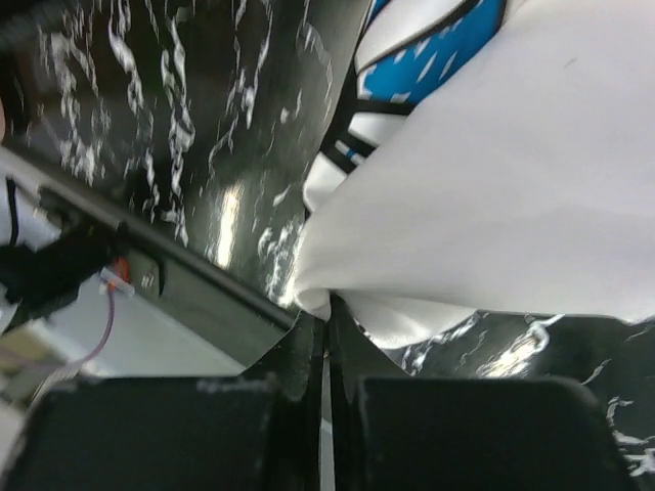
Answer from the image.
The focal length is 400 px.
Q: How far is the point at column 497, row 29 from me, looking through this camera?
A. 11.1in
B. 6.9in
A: B
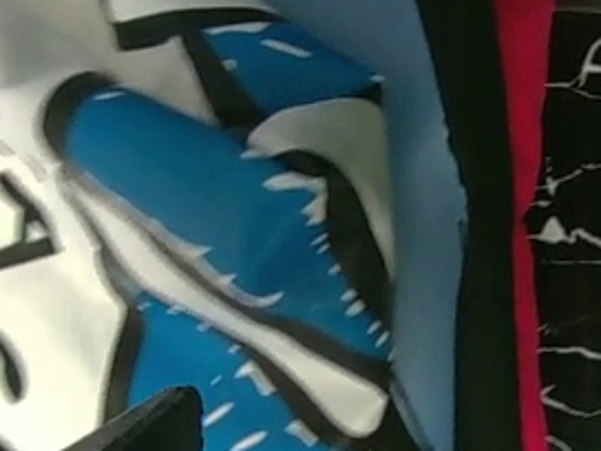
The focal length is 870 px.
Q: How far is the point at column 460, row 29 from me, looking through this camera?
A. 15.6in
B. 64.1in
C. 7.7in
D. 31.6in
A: C
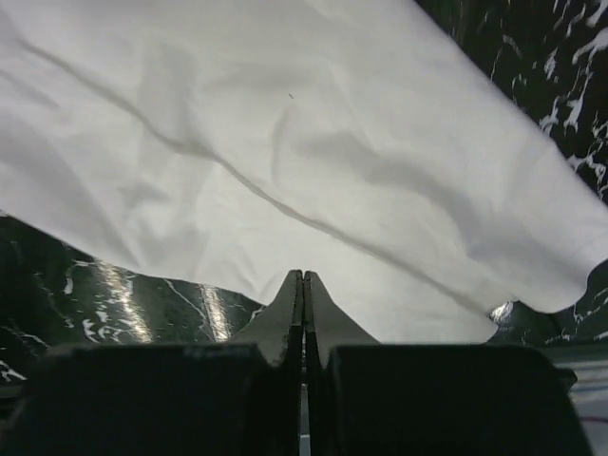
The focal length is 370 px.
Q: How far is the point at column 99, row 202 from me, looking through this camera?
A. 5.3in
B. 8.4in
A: B
